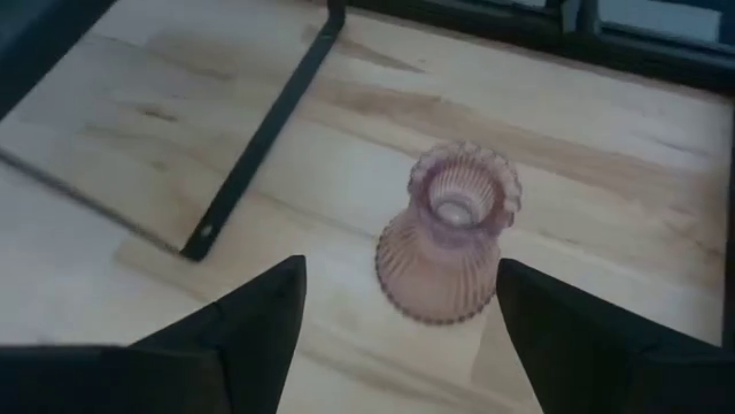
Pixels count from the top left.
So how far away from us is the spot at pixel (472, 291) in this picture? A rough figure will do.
approximately 20 cm
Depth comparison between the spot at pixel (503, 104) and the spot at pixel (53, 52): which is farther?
the spot at pixel (503, 104)
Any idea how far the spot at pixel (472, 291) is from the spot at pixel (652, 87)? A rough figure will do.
approximately 19 cm
